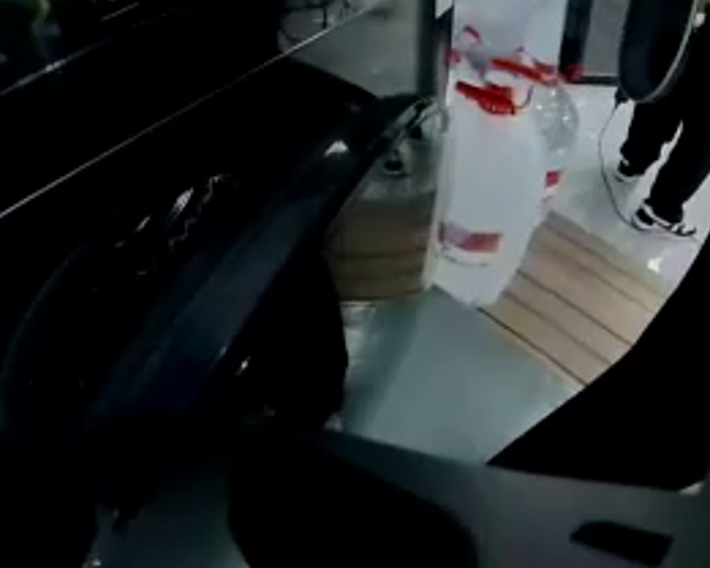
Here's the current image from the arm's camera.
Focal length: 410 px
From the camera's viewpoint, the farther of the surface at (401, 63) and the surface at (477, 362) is the surface at (477, 362).
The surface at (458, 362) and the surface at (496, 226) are 291 mm apart.
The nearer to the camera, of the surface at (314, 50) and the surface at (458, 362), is the surface at (314, 50).
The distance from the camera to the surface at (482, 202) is 879 mm.
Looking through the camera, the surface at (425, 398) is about 886 mm away.
